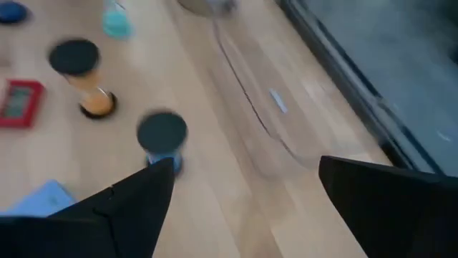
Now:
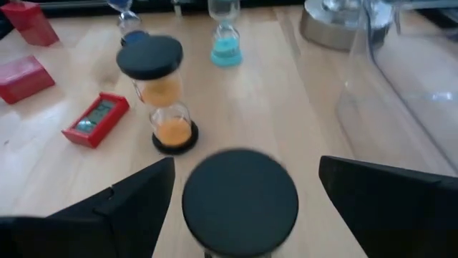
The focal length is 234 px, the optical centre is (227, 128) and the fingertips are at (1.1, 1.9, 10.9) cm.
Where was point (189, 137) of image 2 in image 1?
[112, 105]
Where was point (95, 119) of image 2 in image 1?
[18, 104]
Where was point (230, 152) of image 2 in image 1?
[156, 116]
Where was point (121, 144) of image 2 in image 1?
[53, 119]
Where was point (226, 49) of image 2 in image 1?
[118, 24]
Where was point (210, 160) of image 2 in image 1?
[145, 124]
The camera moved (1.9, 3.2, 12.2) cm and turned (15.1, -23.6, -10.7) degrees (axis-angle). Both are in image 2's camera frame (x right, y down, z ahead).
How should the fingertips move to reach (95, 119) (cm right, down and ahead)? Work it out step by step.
Same point in image 1: (18, 104)
Lens distortion: small
Without the rotation = (18, 104) rotated by (-15.1, 23.6, 10.7) degrees = (152, 143)
Disparity in x = 152 - 95 = 57 px
Pixels from centre = 152 - 227 = -75 px
Depth = (focal length · move right - pixels from centre · move ahead) / disparity = (234 · 1.9 - (-75) · 12.2) / 57 = (444.6 - (-915)) / 57 = 1359.6 / 57 = 23.9 cm
Right of the camera ≈ -13.7 cm
Down from the camera ≈ -1.0 cm
From the fingertips = (right, down, depth) - fingertips = (-13.7, -1.0, 23.9) - (1.1, 1.9, 10.9) = (-14.8, -2.9, 13.0) cm
Between the fingers? no
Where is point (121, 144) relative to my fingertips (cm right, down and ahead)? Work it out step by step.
Same point in image 1: (53, 119)
Lens distortion: small
Without the rotation = (53, 119) rotated by (-15.1, 23.6, 10.7) degrees = (170, 159)
Disparity in x = 170 - 121 = 49 px
Pixels from centre = 170 - 227 = -57 px
Depth = (focal length · move right - pixels from centre · move ahead) / disparity = (234 · 1.9 - (-57) · 12.2) / 49 = (444.6 - (-695.4)) / 49 = 1140 / 49 = 23.3 cm
Right of the camera = (x - centre x) · depth / focal length = (121 - 227) · 23.3 / 234 = -10.6 cm
Down from the camera = (y - centre y) · depth / focal length = (144 - 128) · 23.3 / 234 = 1.6 cm
From the fingertips = (right, down, depth) - fingertips = (-10.6, 1.6, 23.3) - (1.1, 1.9, 10.9) = (-11.7, -0.3, 12.4) cm
Between the fingers? no
